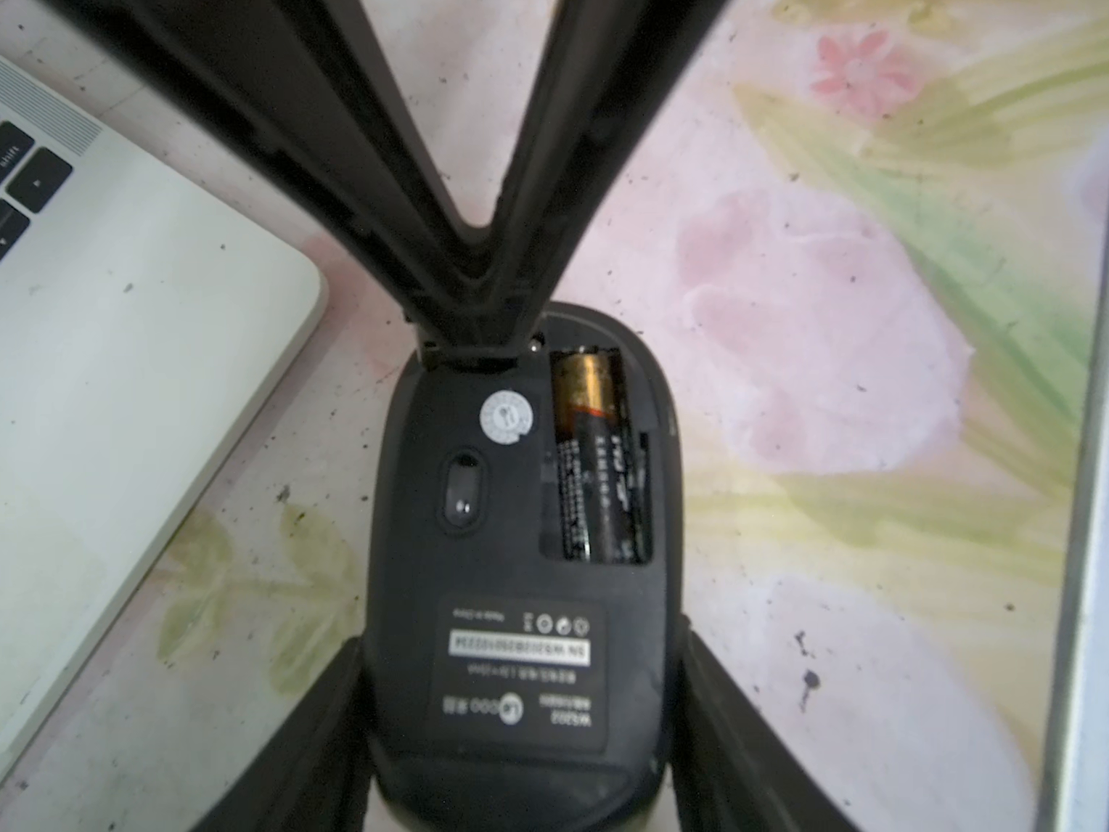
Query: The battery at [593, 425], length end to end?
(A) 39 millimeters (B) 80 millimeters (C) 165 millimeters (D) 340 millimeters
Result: (A) 39 millimeters
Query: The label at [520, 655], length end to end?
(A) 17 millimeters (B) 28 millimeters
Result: (B) 28 millimeters
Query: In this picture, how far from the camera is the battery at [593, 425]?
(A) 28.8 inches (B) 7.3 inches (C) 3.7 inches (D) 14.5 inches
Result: (C) 3.7 inches
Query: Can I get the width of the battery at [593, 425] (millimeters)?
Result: 13 millimeters
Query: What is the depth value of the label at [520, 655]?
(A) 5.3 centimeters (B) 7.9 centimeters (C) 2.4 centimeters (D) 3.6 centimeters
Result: (B) 7.9 centimeters
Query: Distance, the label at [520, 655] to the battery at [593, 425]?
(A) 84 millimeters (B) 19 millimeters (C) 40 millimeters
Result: (C) 40 millimeters
